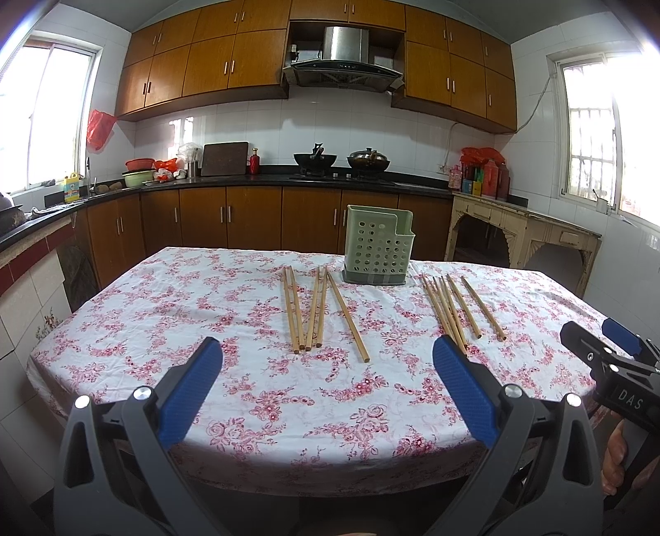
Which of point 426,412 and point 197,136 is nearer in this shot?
point 426,412

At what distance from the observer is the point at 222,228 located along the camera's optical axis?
63.35 inches

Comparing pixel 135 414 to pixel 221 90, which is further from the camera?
pixel 221 90

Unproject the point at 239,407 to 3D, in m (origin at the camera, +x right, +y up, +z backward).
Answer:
(-0.087, -0.134, -0.208)

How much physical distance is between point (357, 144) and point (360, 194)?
0.690 m

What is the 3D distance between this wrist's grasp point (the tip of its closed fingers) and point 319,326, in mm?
221

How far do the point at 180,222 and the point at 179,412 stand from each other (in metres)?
1.857

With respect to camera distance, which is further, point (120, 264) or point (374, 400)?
point (120, 264)

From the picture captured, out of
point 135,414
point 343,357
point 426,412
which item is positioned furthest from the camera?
point 343,357

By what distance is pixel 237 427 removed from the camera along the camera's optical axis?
0.186 m

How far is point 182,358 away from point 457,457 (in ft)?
1.061

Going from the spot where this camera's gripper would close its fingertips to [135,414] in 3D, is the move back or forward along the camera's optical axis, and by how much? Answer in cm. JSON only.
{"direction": "back", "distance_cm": 8.0}

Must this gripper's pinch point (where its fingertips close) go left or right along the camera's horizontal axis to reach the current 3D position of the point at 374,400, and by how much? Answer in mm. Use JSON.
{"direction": "right", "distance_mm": 47}

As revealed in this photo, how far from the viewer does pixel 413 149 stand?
6.452ft

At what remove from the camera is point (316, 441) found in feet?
0.602

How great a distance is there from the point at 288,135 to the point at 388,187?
1.002m

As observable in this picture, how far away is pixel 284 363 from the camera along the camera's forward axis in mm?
275

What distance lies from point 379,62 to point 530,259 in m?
1.984

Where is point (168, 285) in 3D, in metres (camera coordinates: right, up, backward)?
(-0.299, -0.031, -0.402)

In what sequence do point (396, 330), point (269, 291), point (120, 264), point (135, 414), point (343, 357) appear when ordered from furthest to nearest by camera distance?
point (120, 264) > point (269, 291) > point (396, 330) > point (343, 357) > point (135, 414)

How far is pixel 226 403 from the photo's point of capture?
20.9 cm

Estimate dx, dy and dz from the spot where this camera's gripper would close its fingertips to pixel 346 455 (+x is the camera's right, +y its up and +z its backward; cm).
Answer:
(1.5, -12.3, -4.1)

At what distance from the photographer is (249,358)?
10.83 inches

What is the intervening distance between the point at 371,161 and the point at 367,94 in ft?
2.478

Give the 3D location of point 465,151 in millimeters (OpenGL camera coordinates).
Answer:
(1252, 1080, -1913)

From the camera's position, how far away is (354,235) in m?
0.460

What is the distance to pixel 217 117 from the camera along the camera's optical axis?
1.804m
